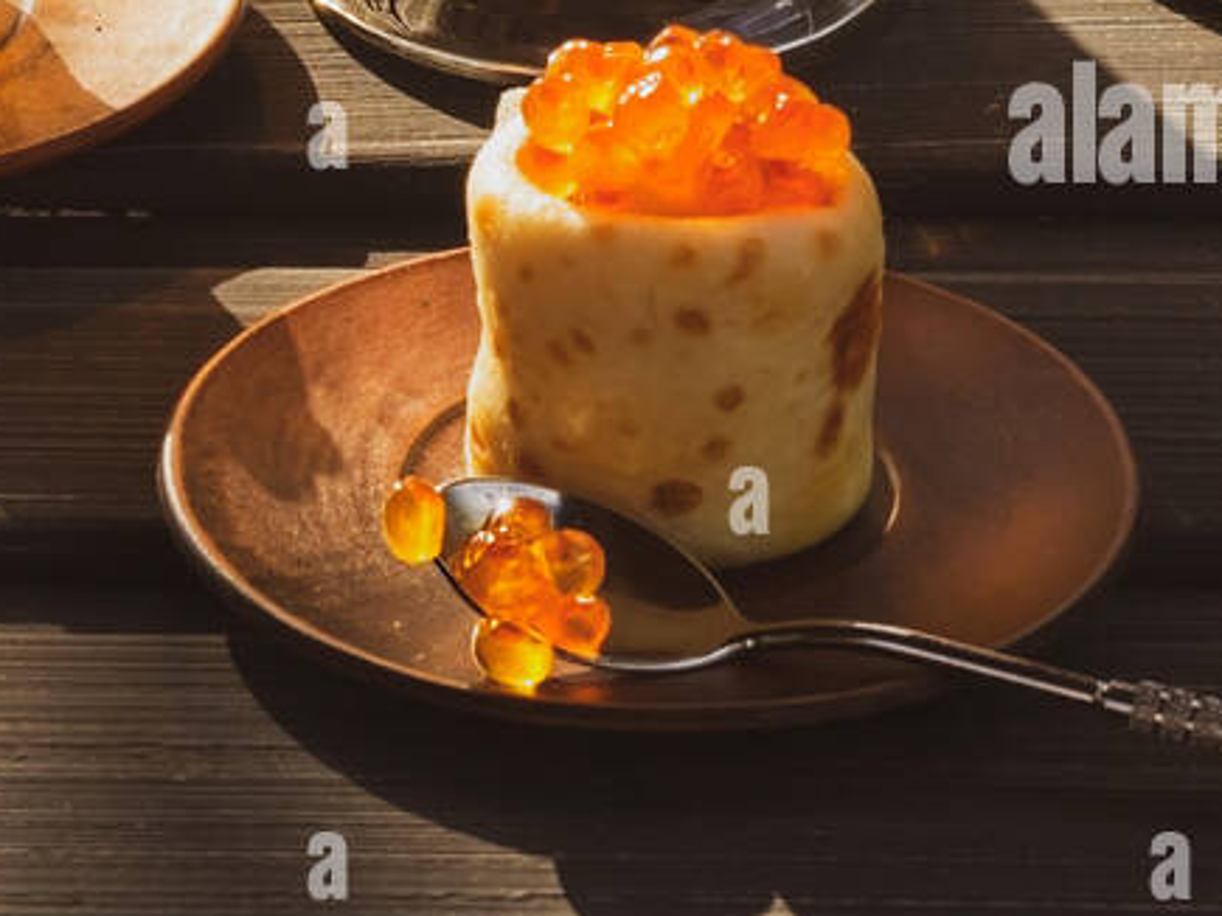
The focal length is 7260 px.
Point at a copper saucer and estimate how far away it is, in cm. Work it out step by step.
Position in the image: (400, 411)
Edge pixels: (164, 473), (1125, 521)
Size in pixels = √((1125 - 164)² + (521 - 473)²) = 962 px
True size ≈ 9.1 cm
Distance from the camera = focal length × true size / size in pixels = 7260 × 9.1 / 962 = 68.7 cm
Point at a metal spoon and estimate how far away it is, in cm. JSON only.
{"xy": [720, 633], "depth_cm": 66.8}
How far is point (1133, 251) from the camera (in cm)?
73.4
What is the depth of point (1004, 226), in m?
0.740
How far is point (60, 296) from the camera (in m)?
0.726
